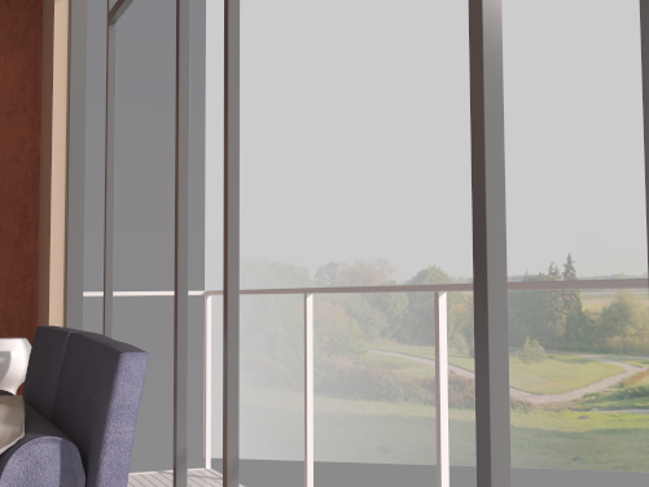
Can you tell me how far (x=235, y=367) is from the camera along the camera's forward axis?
343 cm

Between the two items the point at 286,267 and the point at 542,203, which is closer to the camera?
the point at 542,203

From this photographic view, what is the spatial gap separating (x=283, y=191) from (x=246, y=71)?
2727 millimetres

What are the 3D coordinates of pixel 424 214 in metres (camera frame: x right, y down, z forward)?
(2.02, -0.59, 23.19)

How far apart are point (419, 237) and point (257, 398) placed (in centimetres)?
481

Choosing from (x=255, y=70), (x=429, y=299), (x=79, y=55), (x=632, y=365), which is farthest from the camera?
(x=255, y=70)

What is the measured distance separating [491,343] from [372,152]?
21.9m

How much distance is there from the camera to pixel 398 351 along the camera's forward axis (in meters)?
23.3

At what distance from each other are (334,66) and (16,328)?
17.7m

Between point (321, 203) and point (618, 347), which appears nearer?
point (618, 347)

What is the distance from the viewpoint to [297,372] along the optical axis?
2397cm

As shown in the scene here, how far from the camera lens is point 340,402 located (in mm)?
23638

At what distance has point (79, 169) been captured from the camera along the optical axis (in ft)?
21.2

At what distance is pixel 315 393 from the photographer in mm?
23819

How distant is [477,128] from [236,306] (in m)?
1.72

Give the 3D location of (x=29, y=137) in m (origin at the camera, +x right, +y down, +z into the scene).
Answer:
(-1.76, -0.63, 6.96)

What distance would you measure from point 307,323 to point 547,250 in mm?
17857

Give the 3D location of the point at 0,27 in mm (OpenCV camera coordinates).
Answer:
(-1931, -1291, 6933)

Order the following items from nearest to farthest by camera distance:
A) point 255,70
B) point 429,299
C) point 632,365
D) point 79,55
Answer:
point 79,55
point 632,365
point 429,299
point 255,70

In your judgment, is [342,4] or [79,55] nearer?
[79,55]

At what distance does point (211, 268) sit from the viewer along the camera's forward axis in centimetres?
2472

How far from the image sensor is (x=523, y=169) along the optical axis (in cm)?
2253

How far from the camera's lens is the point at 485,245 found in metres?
1.81
